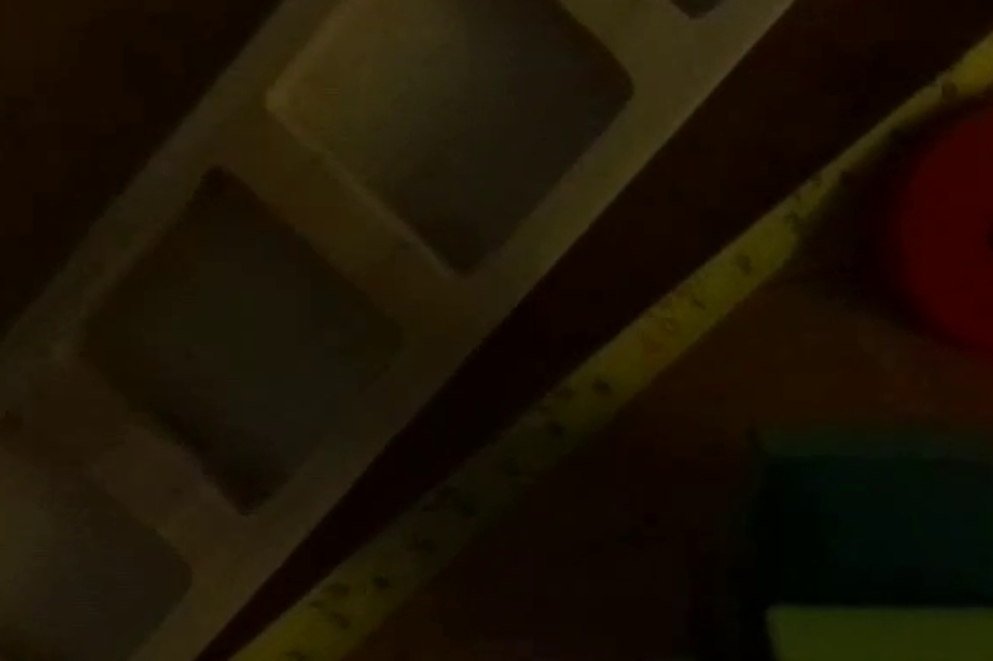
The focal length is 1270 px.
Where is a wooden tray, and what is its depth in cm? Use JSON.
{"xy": [525, 13], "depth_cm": 19.1}
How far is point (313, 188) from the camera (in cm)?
18.9
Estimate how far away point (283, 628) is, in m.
0.213
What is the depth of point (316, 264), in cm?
19.9
